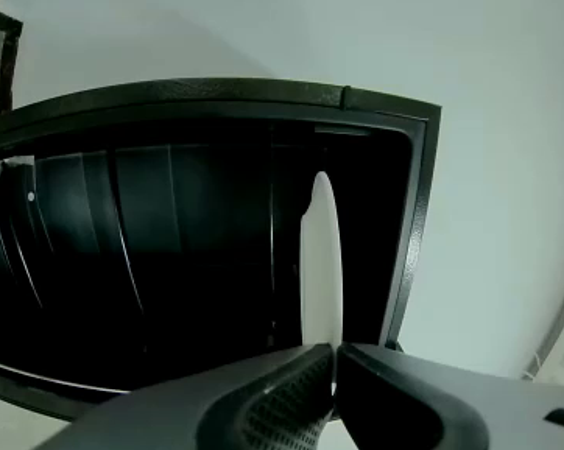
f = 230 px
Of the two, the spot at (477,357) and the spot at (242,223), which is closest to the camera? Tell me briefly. Should be the spot at (242,223).
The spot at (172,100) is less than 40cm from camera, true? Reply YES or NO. YES
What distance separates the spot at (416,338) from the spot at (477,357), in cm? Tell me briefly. Best guess: 48.4cm.
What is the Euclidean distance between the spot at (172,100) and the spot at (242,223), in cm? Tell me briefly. About 37.0cm.
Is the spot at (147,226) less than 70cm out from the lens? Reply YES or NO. YES
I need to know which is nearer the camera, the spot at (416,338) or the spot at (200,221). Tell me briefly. The spot at (200,221), it seems.
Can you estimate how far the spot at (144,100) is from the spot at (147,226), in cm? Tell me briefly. The distance is about 41.3cm.
